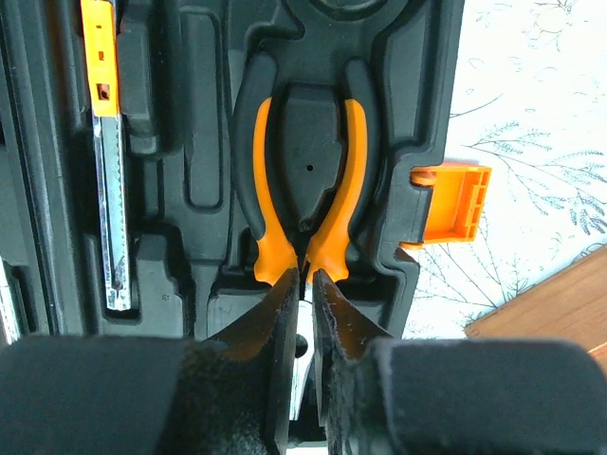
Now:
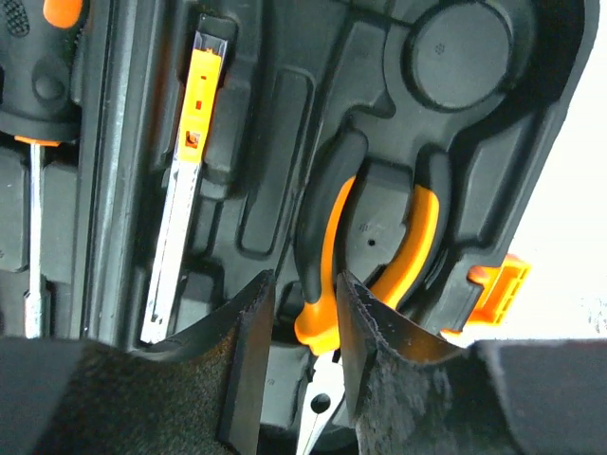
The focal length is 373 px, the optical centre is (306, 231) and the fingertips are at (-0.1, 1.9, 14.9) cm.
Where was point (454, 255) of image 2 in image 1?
[391, 160]
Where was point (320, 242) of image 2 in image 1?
[250, 172]
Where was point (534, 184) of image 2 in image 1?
[454, 67]
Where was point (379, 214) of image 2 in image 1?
[311, 136]
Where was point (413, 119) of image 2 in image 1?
[325, 35]
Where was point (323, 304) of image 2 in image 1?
[271, 237]
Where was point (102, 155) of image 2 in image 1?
[23, 123]
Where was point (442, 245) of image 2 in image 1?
[381, 155]
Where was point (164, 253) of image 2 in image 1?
[108, 216]
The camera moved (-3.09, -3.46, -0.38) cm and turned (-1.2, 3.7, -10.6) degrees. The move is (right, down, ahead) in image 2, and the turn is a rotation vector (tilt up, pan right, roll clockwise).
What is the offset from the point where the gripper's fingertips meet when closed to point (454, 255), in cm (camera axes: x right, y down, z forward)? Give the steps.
Same point in image 1: (391, 160)
Lens distortion: small
With the camera's turn undone = (391, 160) rotated by (1.2, -3.7, 10.6) degrees = (379, 167)
Disparity in y = 167 - 255 = -88 px
Pixels from centre = 167 - 231 = -64 px
Depth = (focal length * move down - pixels from centre * move ahead) / disparity = (373 * (-3.46) - (-64) * (-0.38)) / (-88) = (-1290.58 - 24.32) / (-88) = -1314.9 / (-88) = 14.9 cm
Right of the camera = (x - centre x) * depth / focal length = (454 - 306) * 14.9 / 373 = 5.9 cm
Down from the camera = (y - centre y) * depth / focal length = (255 - 231) * 14.9 / 373 = 1.0 cm
Offset = (right, down, depth) - fingertips = (5.9, 1.0, 14.9) - (-0.1, 1.9, 14.9) = (6.0, -0.9, 0.0) cm
Would closing now pinch that exact spot? no
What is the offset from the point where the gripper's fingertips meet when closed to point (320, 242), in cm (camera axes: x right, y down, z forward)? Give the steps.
Same point in image 1: (250, 172)
Lens distortion: small
With the camera's turn undone = (250, 172) rotated by (1.2, -3.7, 10.6) degrees = (238, 152)
Disparity in y = 152 - 242 = -90 px
Pixels from centre = 152 - 231 = -79 px
Depth = (focal length * move down - pixels from centre * move ahead) / disparity = (373 * (-3.46) - (-79) * (-0.38)) / (-90) = (-1290.58 - 30.02) / (-90) = -1320.6 / (-90) = 14.7 cm
Right of the camera = (x - centre x) * depth / focal length = (320 - 306) * 14.7 / 373 = 0.6 cm
Down from the camera = (y - centre y) * depth / focal length = (242 - 231) * 14.7 / 373 = 0.4 cm
Offset = (right, down, depth) - fingertips = (0.6, 0.4, 14.7) - (-0.1, 1.9, 14.9) = (0.7, -1.5, -0.2) cm
Would closing now pinch that exact spot? maybe
